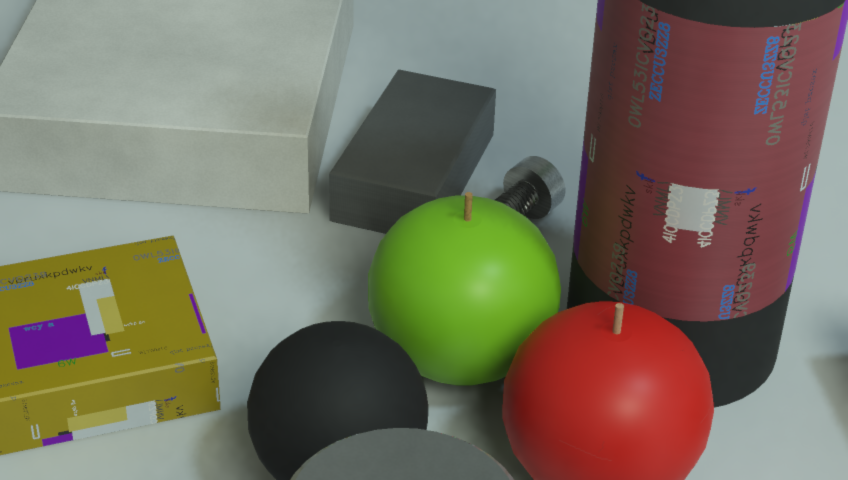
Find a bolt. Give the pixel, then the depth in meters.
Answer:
(533, 187), 0.635 meters

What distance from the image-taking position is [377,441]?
1.358 feet

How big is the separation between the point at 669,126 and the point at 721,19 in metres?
0.040

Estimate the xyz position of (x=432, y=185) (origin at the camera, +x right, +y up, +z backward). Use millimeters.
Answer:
(3, 20, -620)

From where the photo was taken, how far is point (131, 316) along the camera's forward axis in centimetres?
55.6

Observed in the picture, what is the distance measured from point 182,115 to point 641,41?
21.3 cm

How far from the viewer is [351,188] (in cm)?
62.7

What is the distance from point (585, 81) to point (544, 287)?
0.205m

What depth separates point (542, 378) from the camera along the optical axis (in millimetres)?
498

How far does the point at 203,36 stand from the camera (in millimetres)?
678

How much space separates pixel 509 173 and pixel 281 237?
9.2 centimetres

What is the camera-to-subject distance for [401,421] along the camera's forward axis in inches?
19.56

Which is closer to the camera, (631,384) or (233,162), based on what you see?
(631,384)

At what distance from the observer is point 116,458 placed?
538 mm

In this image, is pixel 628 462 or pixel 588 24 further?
pixel 588 24

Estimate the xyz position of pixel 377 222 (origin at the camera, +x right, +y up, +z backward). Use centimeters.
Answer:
(-1.8, 0.7, -63.3)

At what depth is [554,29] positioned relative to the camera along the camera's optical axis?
0.762 metres

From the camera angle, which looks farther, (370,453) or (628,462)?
(628,462)

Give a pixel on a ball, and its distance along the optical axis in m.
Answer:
(330, 392), 0.490 m
